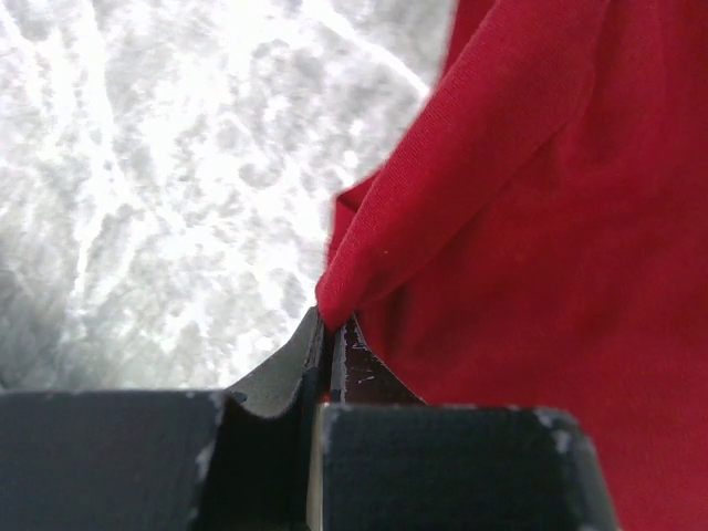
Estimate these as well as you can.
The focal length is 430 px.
Q: As seen in the photo, which lies farther from the camera: the spot at [403, 316] or the spot at [372, 396]?
Options: the spot at [372, 396] | the spot at [403, 316]
A: the spot at [403, 316]
Q: Pick the nearer of the spot at [189, 187] and the spot at [623, 270].
Options: the spot at [189, 187] | the spot at [623, 270]
A: the spot at [623, 270]
Q: How far into the scene is the spot at [564, 351], counting from the camera?
Options: 7.0 inches | 10.8 inches
A: 7.0 inches
Q: Which is closest to the camera between the spot at [605, 53] and the spot at [210, 375]?
Options: the spot at [210, 375] | the spot at [605, 53]
A: the spot at [605, 53]
Q: How distant is the spot at [564, 351] from the spot at [605, 53]?
Options: 9.2 inches | 18.8 inches | 4.5 inches
A: 4.5 inches
